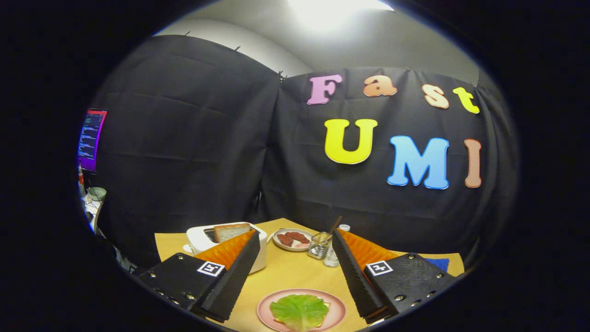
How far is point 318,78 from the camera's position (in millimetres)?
818

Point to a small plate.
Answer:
[277, 240]

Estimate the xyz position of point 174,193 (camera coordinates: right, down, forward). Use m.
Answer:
(-0.636, 0.145, 0.540)

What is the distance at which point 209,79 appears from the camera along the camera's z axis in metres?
0.557

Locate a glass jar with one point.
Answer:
(319,245)

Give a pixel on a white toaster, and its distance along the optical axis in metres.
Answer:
(200,237), 0.238 metres

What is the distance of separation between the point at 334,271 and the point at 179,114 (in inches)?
39.59

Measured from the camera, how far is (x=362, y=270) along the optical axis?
0.216 ft

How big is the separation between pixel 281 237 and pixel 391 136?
0.705m

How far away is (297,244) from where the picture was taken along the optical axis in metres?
0.511

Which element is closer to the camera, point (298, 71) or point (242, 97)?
point (242, 97)

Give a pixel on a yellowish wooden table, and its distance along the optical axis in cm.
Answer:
(286, 272), 33.7 cm

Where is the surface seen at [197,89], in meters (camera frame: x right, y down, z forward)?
(-0.547, -0.487, 0.528)

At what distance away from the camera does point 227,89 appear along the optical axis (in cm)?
66.2

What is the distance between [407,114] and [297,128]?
629 millimetres

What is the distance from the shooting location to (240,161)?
2.681 feet

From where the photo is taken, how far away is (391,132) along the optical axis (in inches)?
22.86

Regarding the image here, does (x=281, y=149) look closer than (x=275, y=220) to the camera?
No

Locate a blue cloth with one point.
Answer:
[438,263]

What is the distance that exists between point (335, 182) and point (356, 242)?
0.608 meters

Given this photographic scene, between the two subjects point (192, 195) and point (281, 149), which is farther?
point (281, 149)

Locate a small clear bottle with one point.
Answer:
(332, 257)

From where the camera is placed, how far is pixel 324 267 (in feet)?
1.243
